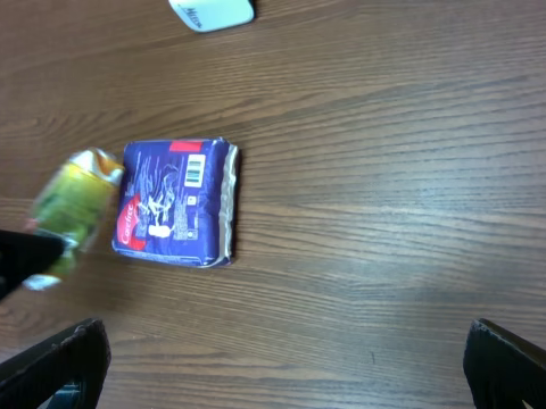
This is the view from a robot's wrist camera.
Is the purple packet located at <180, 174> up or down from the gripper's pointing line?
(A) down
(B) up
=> A
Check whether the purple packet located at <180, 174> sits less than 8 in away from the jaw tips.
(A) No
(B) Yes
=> A
